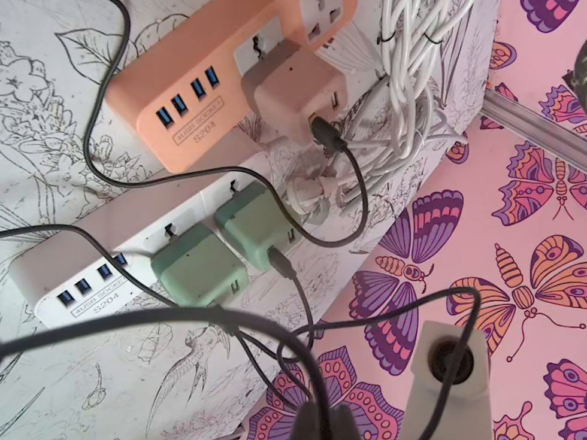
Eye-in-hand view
the orange power strip located at (x=220, y=51) range from camera (inches):
8.2
the spot at (x=205, y=263) range from camera (inches):
9.9
distance camera to the spot at (x=276, y=310) (inches):
21.4
